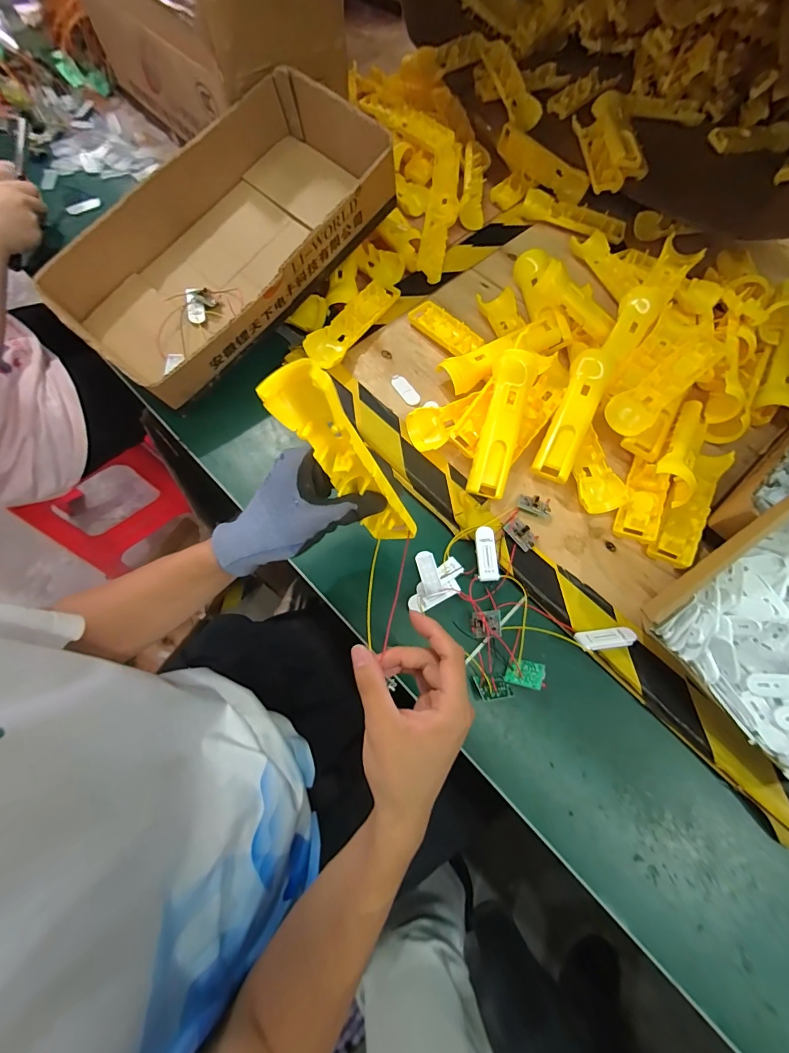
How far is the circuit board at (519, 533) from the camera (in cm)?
44.7
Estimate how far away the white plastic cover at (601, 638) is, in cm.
40.4
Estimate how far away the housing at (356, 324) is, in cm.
54.5
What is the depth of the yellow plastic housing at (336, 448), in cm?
30.2
